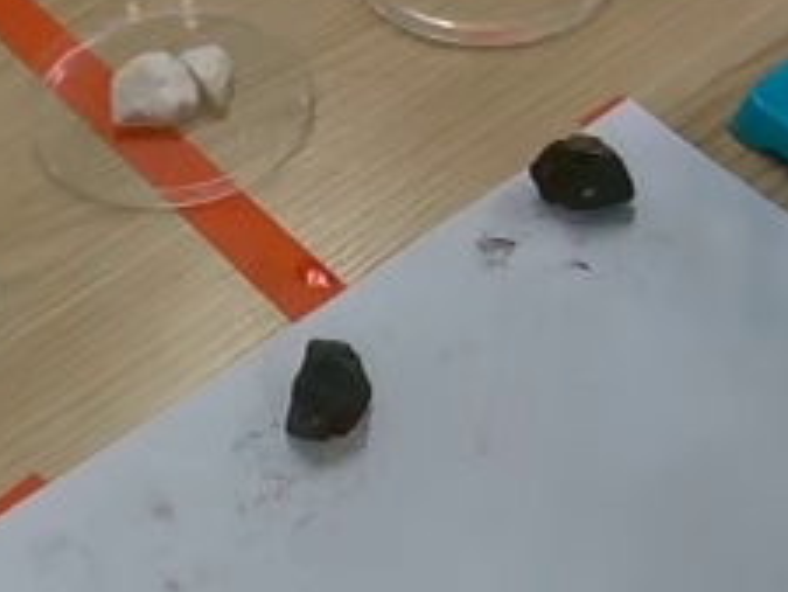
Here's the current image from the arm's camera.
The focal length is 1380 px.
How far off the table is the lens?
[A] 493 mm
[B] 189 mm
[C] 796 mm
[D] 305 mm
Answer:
D
